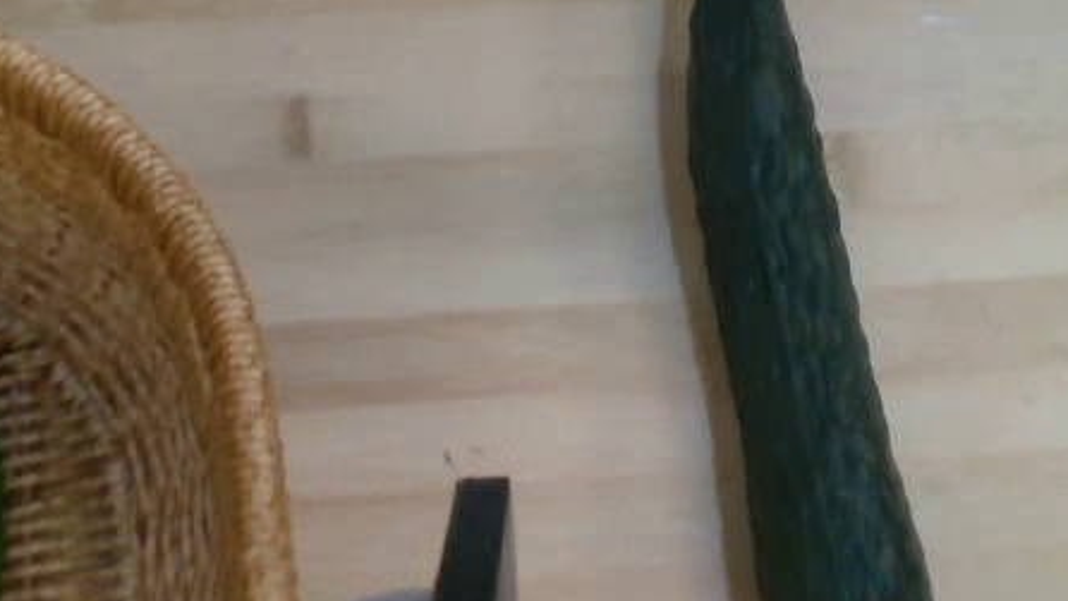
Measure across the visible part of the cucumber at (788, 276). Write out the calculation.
Actual size: about 3.5 cm
Opposite edges: (711, 291), (847, 266)
Apparent size = sqrt((847 - 711)^2 + (291 - 266)^2) = 138 px
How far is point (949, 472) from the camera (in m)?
0.372
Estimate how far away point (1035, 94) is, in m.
0.415
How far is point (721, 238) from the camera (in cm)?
37.1
